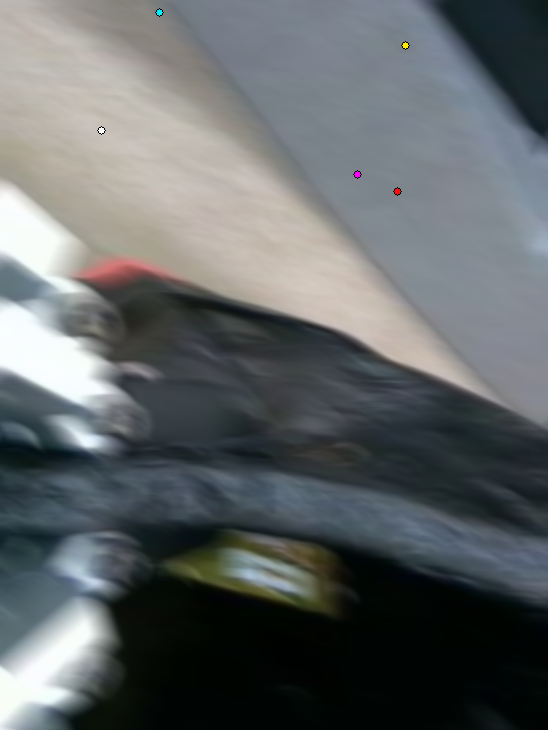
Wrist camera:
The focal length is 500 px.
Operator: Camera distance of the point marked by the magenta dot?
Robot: ~53.6 cm
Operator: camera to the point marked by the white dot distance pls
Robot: ~46.5 cm
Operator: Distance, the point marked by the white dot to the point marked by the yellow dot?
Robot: ~20.3 cm
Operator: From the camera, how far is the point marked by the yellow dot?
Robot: ~42.5 cm
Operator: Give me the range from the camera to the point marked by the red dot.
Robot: ~53.1 cm
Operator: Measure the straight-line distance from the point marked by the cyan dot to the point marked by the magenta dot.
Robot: ~20.2 cm
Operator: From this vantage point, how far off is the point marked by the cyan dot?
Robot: ~49.3 cm
